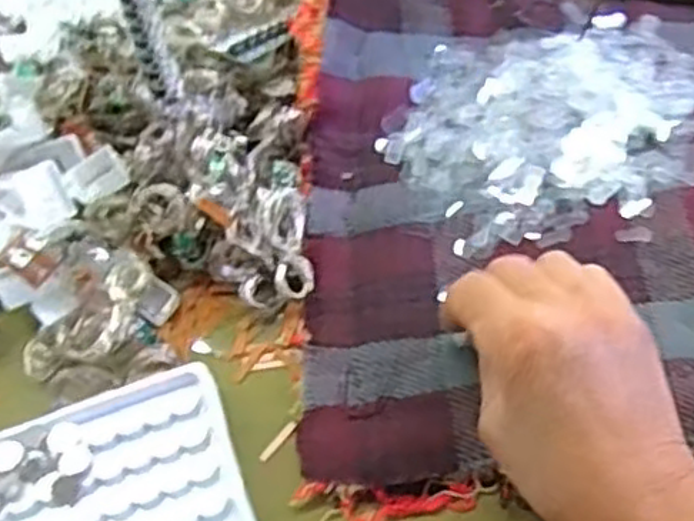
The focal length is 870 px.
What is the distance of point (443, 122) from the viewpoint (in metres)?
0.451

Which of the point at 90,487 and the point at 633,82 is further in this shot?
the point at 633,82

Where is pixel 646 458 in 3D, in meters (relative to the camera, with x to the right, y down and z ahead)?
(0.103, 0.069, 0.288)

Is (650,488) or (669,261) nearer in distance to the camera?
(650,488)

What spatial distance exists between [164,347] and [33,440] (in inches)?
2.51

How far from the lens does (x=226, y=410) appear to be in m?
0.403

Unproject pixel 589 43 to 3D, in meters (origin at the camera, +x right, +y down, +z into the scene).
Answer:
(0.131, -0.118, 0.465)

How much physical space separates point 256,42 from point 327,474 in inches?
8.45

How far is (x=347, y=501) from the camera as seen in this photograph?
36.1 cm

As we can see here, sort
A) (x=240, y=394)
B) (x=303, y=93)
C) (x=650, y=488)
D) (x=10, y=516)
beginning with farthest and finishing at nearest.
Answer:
(x=303, y=93) → (x=240, y=394) → (x=10, y=516) → (x=650, y=488)

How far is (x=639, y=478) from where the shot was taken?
287mm

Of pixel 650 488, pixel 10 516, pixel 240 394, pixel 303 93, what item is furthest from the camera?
pixel 303 93

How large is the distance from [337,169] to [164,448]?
15.7 cm

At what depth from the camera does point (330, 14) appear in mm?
447

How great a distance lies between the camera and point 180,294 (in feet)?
1.416

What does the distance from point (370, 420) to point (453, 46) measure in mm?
222

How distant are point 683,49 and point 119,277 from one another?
0.317m

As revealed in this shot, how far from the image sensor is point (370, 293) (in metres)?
0.403

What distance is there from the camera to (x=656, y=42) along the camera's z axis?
468 mm

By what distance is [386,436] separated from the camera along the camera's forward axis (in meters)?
0.361

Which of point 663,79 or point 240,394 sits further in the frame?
point 663,79

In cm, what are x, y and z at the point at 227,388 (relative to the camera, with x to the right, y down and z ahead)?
(-5.3, 5.9, 40.7)

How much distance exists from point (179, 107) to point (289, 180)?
0.059m
